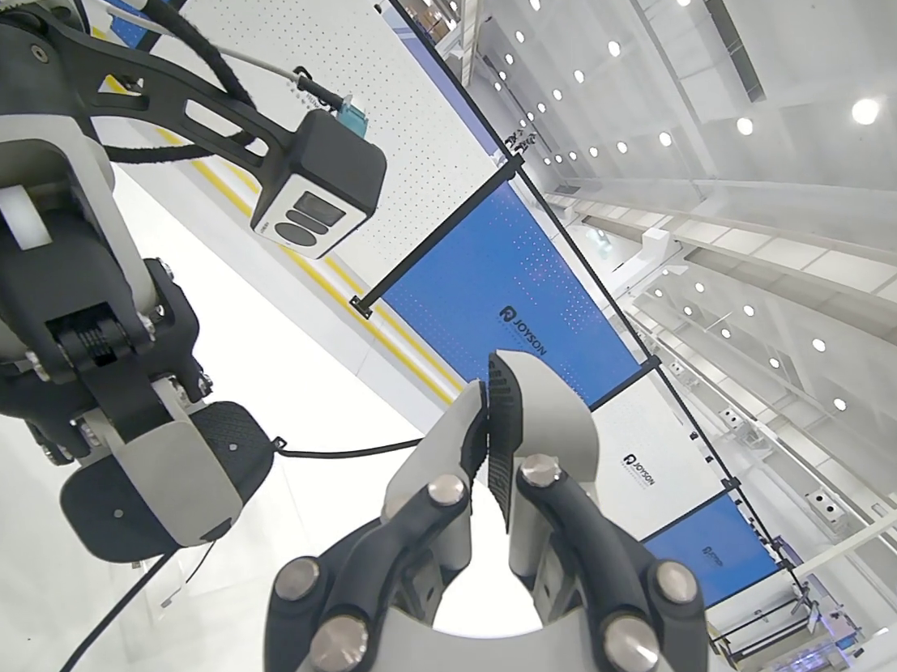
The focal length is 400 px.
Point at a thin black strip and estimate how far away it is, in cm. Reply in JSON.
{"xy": [505, 173], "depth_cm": 149.4}
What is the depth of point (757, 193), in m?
4.420
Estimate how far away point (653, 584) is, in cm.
6.5
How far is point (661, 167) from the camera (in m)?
5.553
